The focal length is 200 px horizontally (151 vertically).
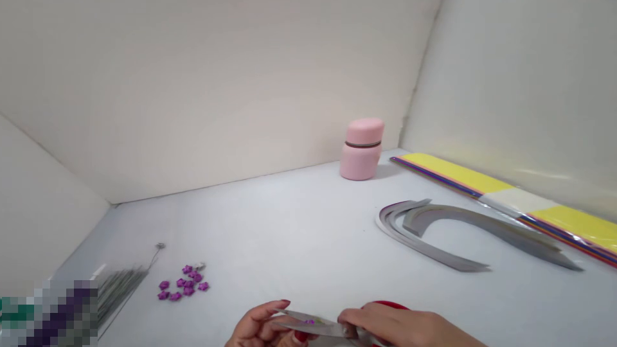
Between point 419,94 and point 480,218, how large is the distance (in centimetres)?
38.8

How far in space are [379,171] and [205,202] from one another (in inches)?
17.13

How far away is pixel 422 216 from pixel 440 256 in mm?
97

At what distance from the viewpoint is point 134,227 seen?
1.075 feet

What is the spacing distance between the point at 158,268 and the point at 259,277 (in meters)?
0.17

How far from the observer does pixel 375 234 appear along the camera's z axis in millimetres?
340

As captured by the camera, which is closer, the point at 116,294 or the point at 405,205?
the point at 116,294

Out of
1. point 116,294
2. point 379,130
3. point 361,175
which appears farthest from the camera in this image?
point 361,175

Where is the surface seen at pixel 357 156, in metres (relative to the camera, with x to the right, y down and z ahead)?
(0.097, -0.046, 0.476)

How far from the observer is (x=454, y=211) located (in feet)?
1.30

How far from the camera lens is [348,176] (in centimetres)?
51.3

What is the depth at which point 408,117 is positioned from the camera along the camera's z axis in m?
0.63

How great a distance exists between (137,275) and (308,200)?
13.85 inches

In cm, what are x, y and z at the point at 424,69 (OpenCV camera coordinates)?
(23.9, -29.6, 55.0)

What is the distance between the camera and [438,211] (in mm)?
396

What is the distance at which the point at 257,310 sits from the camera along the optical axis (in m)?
0.17

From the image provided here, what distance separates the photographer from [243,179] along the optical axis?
521 mm

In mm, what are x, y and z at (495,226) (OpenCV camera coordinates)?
(277, 113, 362)

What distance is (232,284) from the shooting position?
24.3 centimetres

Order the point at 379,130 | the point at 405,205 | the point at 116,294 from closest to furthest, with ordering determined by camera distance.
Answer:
the point at 116,294 → the point at 405,205 → the point at 379,130

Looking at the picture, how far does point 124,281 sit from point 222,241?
0.16 m

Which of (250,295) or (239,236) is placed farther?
(239,236)

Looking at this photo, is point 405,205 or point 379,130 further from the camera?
point 379,130
